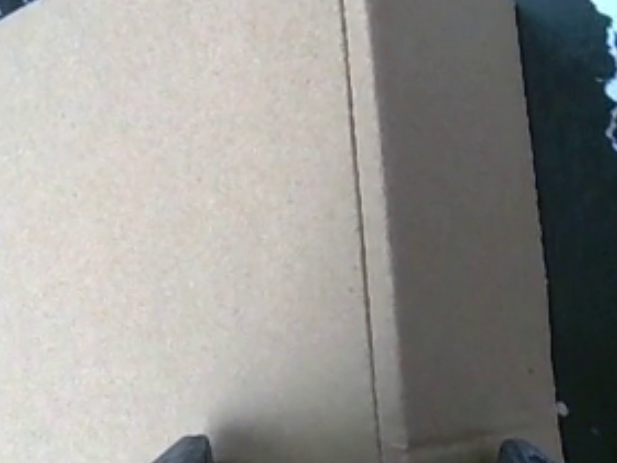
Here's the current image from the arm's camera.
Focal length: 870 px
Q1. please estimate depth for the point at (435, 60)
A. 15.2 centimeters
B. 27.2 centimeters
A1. A

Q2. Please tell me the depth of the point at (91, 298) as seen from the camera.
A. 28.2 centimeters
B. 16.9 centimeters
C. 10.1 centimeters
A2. B

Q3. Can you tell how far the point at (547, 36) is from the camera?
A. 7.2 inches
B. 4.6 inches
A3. A

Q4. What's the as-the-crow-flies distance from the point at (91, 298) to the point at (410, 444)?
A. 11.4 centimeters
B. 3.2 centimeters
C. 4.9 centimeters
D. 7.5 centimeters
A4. D

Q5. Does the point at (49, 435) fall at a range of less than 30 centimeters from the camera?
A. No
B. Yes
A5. B

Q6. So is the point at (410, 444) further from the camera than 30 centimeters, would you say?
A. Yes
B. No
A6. B

